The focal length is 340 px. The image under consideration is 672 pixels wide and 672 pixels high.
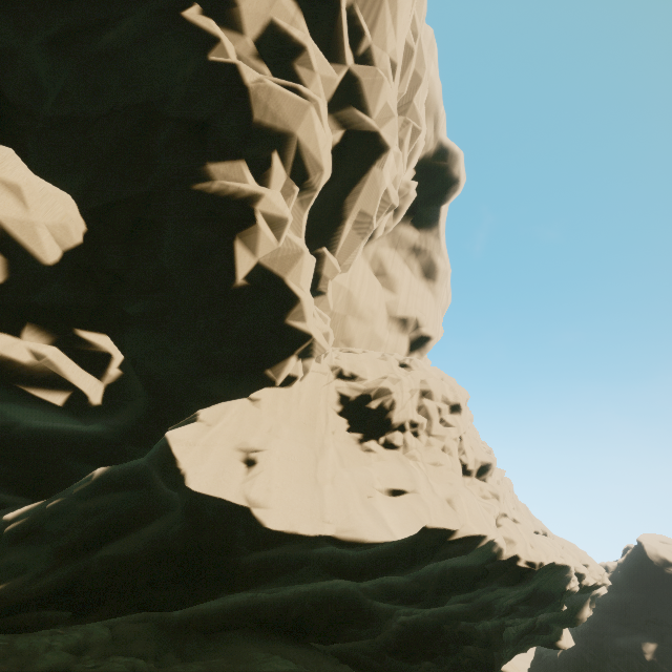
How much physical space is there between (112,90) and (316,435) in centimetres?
1266

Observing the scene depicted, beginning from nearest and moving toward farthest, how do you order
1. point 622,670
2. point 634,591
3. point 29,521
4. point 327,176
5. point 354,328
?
point 29,521 → point 327,176 → point 354,328 → point 622,670 → point 634,591

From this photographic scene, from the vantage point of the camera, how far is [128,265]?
1014cm

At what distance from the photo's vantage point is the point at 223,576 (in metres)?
6.63

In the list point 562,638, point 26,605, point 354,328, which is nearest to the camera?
point 26,605

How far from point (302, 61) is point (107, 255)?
9.55 metres

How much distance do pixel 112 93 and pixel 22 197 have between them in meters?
5.44

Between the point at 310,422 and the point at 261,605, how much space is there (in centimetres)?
902

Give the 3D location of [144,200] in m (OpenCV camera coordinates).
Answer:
(-5.73, -4.07, 10.05)

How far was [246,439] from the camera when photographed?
864cm

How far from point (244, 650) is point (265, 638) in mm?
1247

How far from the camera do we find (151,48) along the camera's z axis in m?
10.3

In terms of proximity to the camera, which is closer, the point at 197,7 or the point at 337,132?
the point at 197,7

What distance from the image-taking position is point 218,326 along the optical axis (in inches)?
438

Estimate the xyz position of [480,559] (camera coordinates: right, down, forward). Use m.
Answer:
(5.12, 7.92, 11.92)

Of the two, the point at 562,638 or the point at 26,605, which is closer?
the point at 26,605

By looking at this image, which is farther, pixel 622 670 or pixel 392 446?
pixel 622 670

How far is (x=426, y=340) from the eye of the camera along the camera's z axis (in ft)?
90.1

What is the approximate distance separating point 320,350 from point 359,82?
11.1 meters

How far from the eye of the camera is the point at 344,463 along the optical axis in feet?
33.5

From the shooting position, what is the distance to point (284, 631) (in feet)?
45.4

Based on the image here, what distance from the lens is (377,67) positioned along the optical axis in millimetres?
14367

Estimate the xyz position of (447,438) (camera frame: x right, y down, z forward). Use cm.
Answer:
(445, 407, 1336)
